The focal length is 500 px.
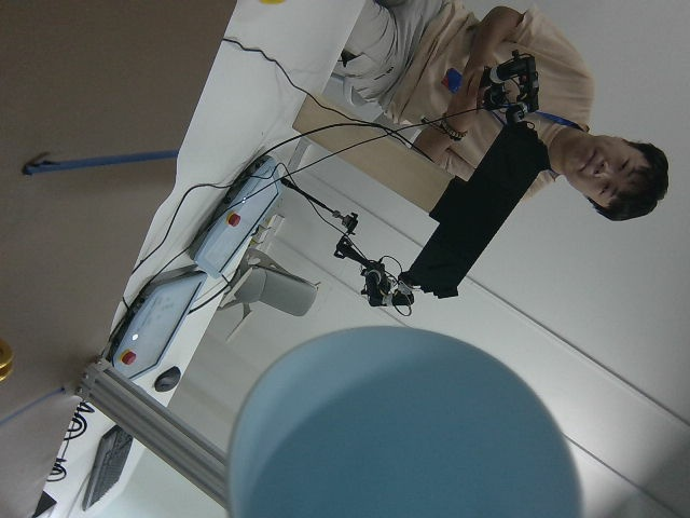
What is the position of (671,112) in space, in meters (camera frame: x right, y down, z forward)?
(1.344, -0.611, 2.051)

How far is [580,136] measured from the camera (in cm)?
133.3

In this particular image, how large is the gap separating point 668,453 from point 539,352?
0.792 meters

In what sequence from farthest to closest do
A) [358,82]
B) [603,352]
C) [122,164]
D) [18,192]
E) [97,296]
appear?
[603,352] → [358,82] → [97,296] → [122,164] → [18,192]

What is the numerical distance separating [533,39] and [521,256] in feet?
3.961

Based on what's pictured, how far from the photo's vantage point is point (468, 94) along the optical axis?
131.2 cm

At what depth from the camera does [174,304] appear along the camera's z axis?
1142mm

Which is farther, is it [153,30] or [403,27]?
[403,27]

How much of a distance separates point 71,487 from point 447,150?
4.624 feet

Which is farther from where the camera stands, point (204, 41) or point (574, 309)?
point (574, 309)

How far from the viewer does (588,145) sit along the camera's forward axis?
1294mm

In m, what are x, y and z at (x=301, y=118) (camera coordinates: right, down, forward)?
(-0.105, -0.345, 1.209)

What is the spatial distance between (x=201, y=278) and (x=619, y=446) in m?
2.351

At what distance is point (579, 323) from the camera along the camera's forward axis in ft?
7.910

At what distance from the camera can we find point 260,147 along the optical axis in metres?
1.126

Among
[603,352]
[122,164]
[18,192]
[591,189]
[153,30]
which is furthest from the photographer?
[603,352]

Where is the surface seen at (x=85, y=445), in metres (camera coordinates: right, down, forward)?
(-0.647, 0.460, 1.247)

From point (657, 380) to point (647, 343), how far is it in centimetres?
19.3

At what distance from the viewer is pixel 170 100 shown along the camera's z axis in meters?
0.569

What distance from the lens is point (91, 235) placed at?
583mm

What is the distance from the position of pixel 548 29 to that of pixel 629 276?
4.428ft

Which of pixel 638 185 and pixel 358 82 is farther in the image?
pixel 358 82

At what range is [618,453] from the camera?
8.291ft
